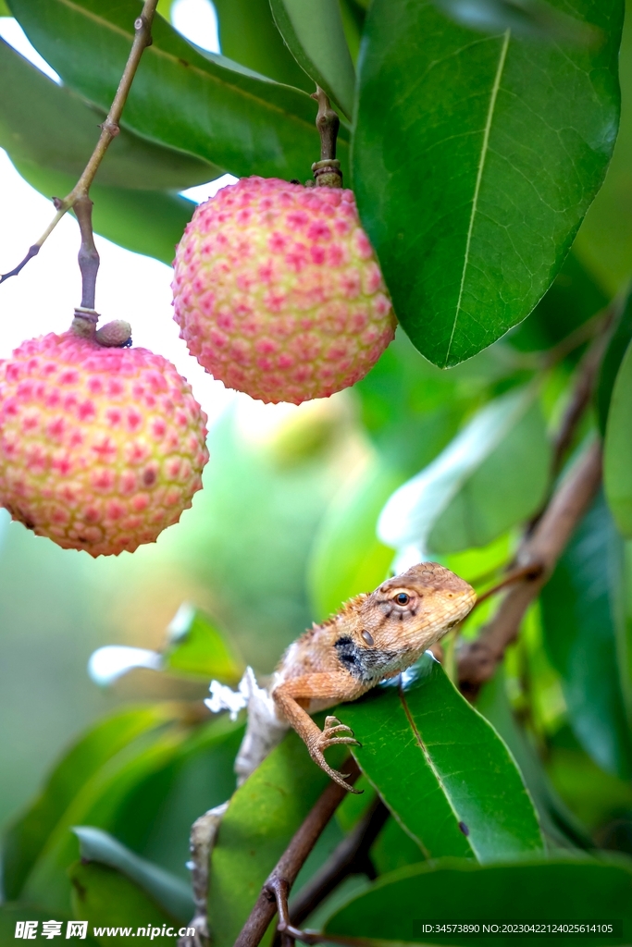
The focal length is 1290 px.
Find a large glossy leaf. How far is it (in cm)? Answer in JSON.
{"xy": [442, 769], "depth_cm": 19.0}
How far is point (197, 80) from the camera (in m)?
0.202
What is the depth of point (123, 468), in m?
0.180
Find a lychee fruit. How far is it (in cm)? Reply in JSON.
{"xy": [281, 290], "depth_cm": 18.2}
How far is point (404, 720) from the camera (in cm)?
19.8
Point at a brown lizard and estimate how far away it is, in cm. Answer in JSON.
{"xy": [365, 649], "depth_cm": 21.9}
